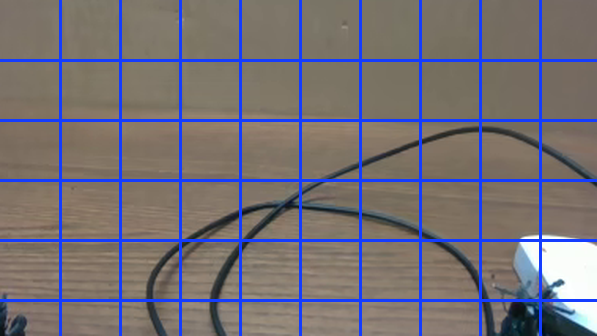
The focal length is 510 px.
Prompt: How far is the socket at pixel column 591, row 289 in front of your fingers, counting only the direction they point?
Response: approx. 0.154 m

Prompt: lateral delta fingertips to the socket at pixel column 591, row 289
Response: 0.189 m right

